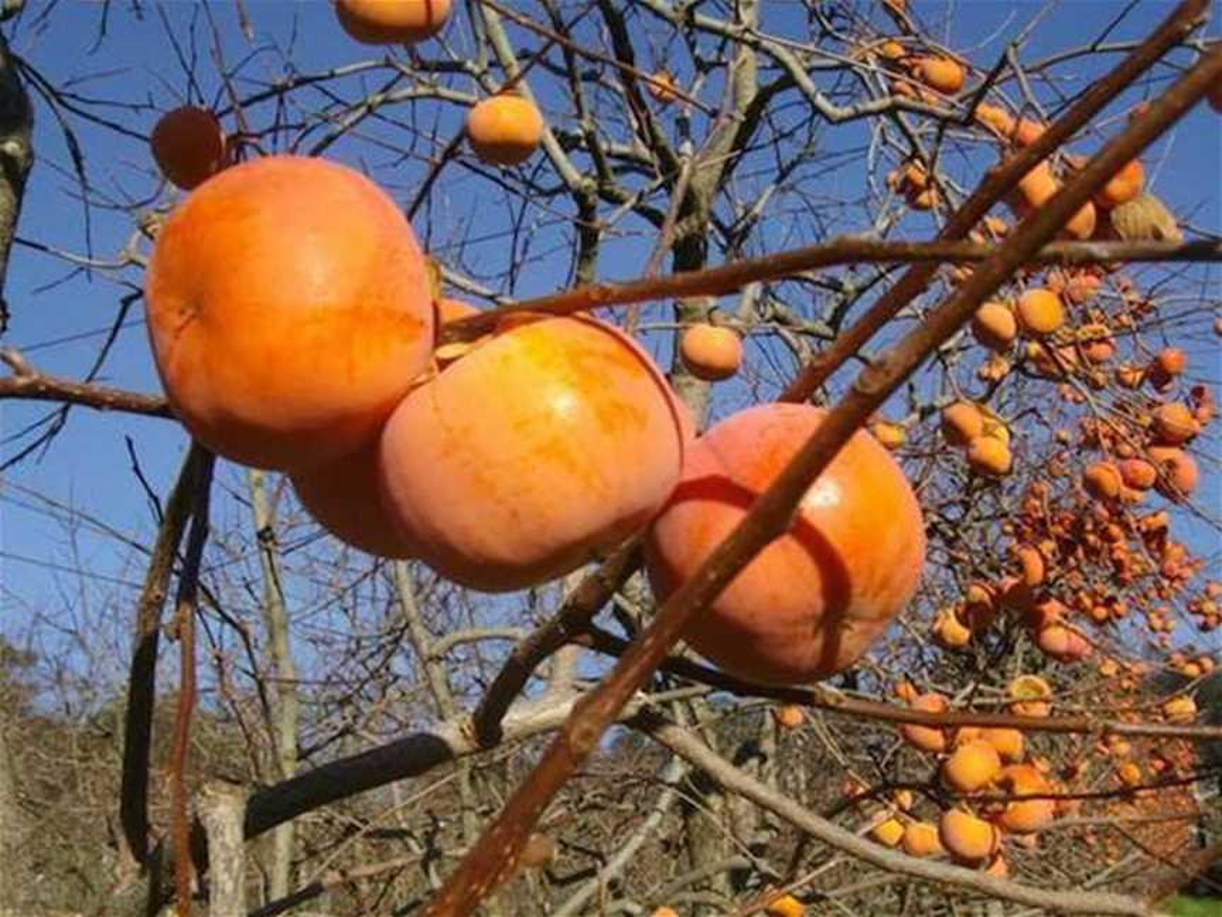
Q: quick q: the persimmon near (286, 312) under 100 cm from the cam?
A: Yes.
